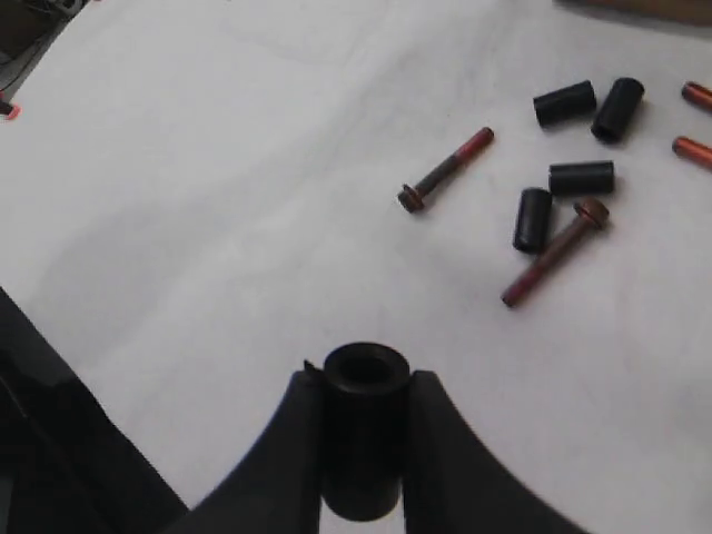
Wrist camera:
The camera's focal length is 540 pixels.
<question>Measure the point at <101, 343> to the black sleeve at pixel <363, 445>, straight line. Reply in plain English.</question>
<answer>The straight-line distance between the point at <101, 343> and the black sleeve at pixel <363, 445> is 0.379m.</answer>
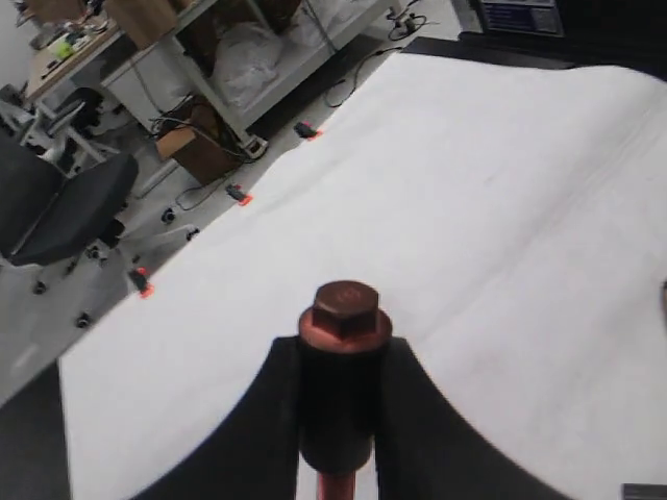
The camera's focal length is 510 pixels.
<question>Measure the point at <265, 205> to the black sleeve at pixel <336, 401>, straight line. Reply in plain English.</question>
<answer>The straight-line distance between the point at <265, 205> and the black sleeve at pixel <336, 401> is 0.554m.</answer>
